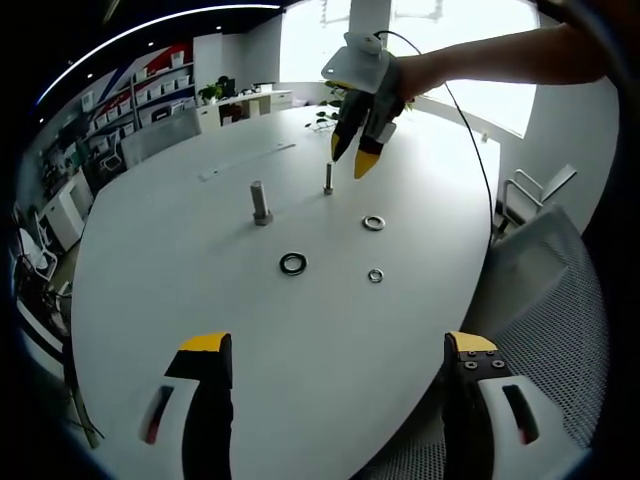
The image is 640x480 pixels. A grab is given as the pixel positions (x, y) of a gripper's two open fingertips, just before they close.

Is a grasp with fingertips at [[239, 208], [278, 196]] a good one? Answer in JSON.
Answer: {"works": true}

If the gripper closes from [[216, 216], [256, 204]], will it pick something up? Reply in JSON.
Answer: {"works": false, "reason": "finger_hits_object"}

